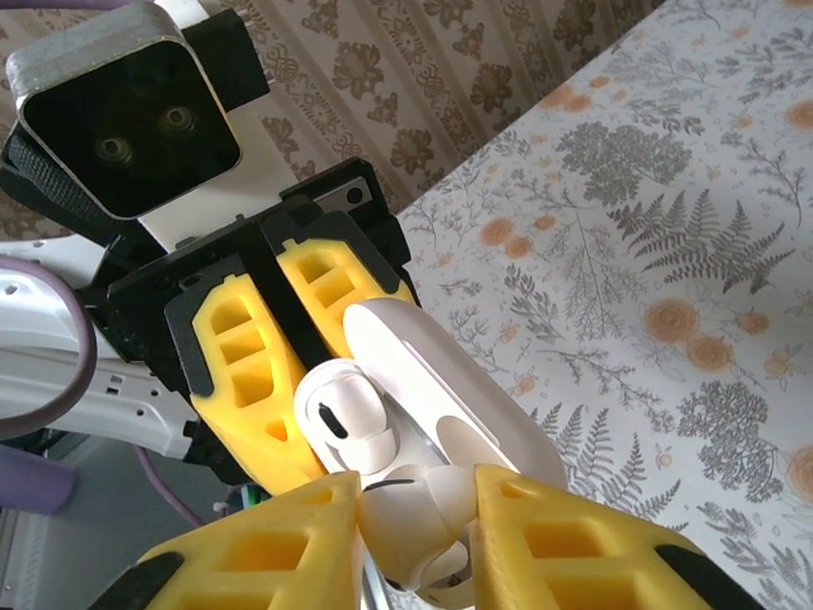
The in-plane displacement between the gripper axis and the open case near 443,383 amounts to 0.2 inches to the right and 0.8 inches up.
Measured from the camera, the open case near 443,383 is 3.6 inches away.
